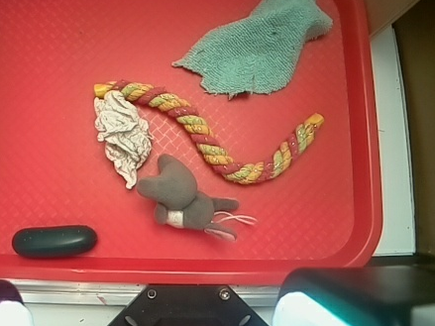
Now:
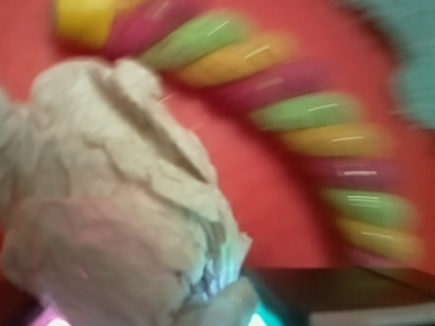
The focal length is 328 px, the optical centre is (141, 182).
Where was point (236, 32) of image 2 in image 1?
[135, 86]
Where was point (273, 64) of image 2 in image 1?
[147, 91]
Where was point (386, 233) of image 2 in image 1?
[194, 127]
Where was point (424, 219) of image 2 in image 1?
[230, 125]
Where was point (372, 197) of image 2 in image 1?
[186, 118]
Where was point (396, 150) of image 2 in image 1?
[208, 104]
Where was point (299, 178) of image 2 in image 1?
[171, 120]
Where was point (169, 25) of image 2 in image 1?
[119, 89]
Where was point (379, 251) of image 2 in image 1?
[195, 133]
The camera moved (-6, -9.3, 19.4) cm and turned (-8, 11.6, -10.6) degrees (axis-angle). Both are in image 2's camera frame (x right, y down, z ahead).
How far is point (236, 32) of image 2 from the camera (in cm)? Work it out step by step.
Match in image 1: (135, 86)
Lens distortion: small
Corrected for the turn = (135, 86) rotated by (8, -11.6, 10.6) degrees = (89, 26)
Disparity in x = 89 − 236 = -147 px
Pixels from centre = 89 − 141 = -52 px
Depth = (focal length × move right − pixels from centre × move ahead) / disparity = (328 × (-6) − (-52) × 19.4) / (-147) = (-1968 − (-1008.8)) / (-147) = -959.2 / (-147) = 6.5 cm
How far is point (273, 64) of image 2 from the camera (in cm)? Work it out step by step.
Match in image 1: (147, 91)
Lens distortion: small
Corrected for the turn = (147, 91) rotated by (8, -11.6, 10.6) degrees = (101, 35)
Disparity in x = 101 − 273 = -172 px
Pixels from centre = 101 − 141 = -40 px
Depth = (focal length × move right − pixels from centre × move ahead) / disparity = (328 × (-6) − (-40) × 19.4) / (-172) = (-1968 − (-776)) / (-172) = -1192 / (-172) = 6.9 cm
